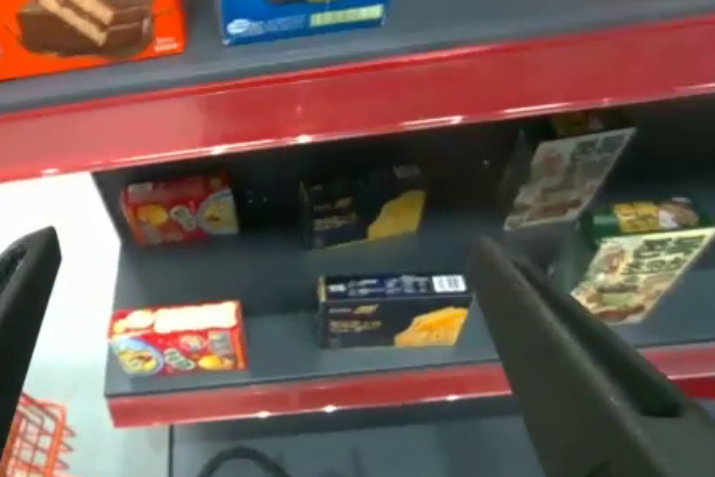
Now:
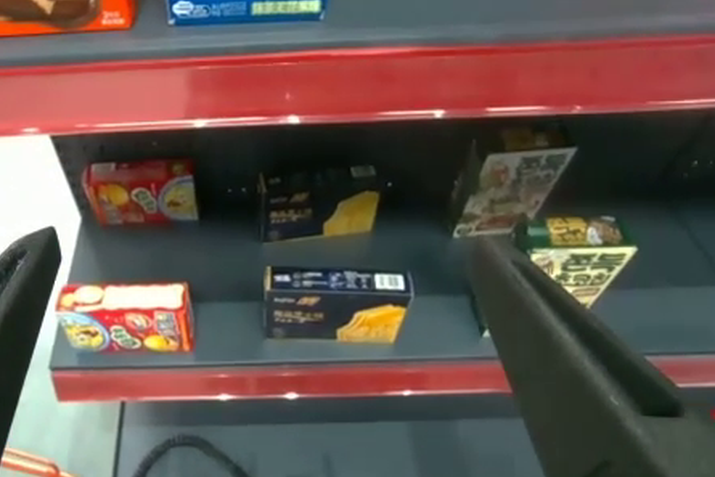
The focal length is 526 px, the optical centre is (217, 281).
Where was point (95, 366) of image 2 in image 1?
[149, 390]
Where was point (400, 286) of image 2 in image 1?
[461, 287]
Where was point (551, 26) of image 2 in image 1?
[632, 7]
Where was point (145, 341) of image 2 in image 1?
[199, 361]
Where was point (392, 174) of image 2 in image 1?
[439, 170]
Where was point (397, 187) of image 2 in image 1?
[445, 182]
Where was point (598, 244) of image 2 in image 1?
[673, 228]
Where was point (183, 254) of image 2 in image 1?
[226, 269]
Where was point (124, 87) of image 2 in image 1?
[183, 114]
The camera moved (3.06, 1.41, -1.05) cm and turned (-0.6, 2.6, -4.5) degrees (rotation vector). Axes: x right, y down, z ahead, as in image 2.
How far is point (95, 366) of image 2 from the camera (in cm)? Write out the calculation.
Match in image 1: (149, 390)
Lens distortion: small
Corrected for the turn = (149, 390) rotated by (0.6, -2.6, 4.5) degrees = (117, 378)
Parallax in x = 117 - 95 = 22 px
Pixels from centre = 117 - 217 = -100 px
Depth = (focal length * move right - pixels from centre * move ahead) / parallax = (526 * 3.06 - (-100) * (-1.05)) / 22 = (1609.56 - 105) / 22 = 1504.56 / 22 = 68.4 cm
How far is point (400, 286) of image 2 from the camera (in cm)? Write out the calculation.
Match in image 1: (461, 287)
Lens distortion: small
Corrected for the turn = (461, 287) rotated by (0.6, -2.6, 4.5) degrees = (432, 299)
Parallax in x = 432 - 400 = 32 px
Pixels from centre = 432 - 217 = 215 px
Depth = (focal length * move right - pixels from centre * move ahead) / parallax = (526 * 3.06 - 215 * (-1.05)) / 32 = (1609.56 - (-225.75)) / 32 = 1835.31 / 32 = 57.4 cm
